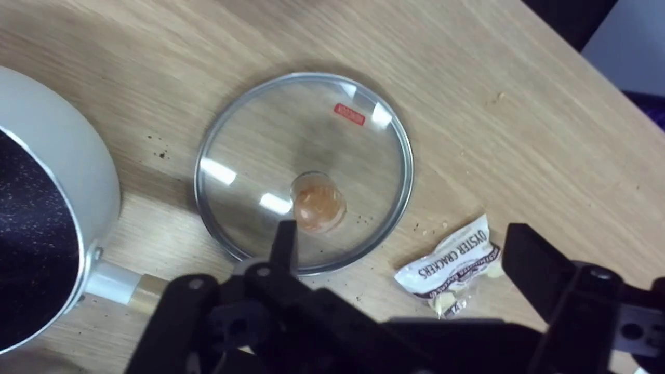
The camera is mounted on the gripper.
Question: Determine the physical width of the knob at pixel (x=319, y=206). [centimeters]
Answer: 3.5

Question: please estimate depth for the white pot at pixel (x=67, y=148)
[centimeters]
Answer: 20.9

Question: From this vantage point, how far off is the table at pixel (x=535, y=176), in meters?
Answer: 0.353

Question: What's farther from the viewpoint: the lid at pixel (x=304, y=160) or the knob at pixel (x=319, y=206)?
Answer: lid

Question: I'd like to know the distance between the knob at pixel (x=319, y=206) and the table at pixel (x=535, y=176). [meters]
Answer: 0.224

